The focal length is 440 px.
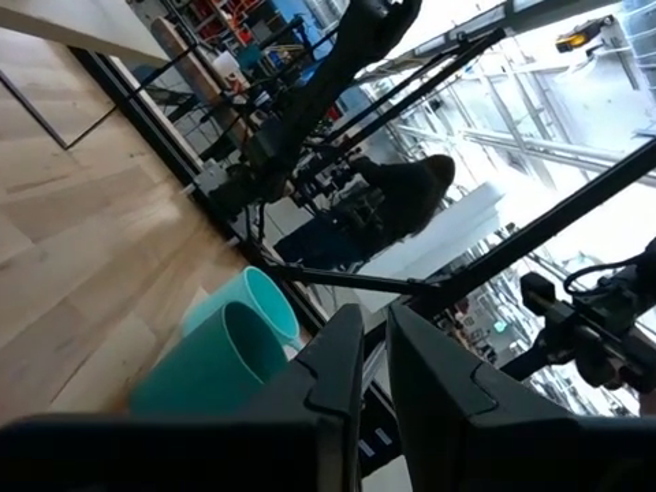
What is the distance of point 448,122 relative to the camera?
176.81 inches

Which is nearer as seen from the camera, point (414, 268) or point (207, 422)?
point (207, 422)

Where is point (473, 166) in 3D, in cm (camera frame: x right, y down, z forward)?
(150.9, -82.8, 455.2)

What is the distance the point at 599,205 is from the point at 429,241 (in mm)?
3476

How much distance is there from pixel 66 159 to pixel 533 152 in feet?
14.614

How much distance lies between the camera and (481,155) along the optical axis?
4.518m

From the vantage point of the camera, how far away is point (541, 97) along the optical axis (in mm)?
3818

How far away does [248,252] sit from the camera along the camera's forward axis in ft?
2.504

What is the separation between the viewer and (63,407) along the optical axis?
0.276 meters

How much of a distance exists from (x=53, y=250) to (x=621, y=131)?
3928mm

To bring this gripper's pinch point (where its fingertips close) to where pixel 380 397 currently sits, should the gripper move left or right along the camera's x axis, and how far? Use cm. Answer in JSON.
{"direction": "right", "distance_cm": 9.1}

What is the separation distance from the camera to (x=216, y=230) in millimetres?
713

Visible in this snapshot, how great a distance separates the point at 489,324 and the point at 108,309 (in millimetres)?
4565

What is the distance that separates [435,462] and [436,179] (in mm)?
1993

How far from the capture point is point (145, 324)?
15.76 inches

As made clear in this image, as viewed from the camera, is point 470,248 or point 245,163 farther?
point 470,248

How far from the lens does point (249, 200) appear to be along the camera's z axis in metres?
0.739

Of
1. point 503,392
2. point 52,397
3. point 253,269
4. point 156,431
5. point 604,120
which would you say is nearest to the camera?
point 156,431

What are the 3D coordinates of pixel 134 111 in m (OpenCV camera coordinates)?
(-0.295, -0.205, 0.682)

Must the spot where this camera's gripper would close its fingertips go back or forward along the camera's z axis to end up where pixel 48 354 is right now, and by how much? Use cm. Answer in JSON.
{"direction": "forward", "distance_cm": 18.3}

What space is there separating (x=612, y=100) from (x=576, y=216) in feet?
10.442

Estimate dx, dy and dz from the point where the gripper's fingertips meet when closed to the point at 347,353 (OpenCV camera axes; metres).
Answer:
(-0.010, -0.001, -0.032)

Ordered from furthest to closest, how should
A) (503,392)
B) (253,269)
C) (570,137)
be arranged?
(570,137)
(253,269)
(503,392)

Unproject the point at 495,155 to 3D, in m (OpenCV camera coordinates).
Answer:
(1.720, -0.933, 4.500)

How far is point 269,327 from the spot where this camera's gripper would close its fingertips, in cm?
26.2

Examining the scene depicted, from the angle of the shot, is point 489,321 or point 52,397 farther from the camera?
point 489,321

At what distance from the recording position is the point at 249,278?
0.440 meters
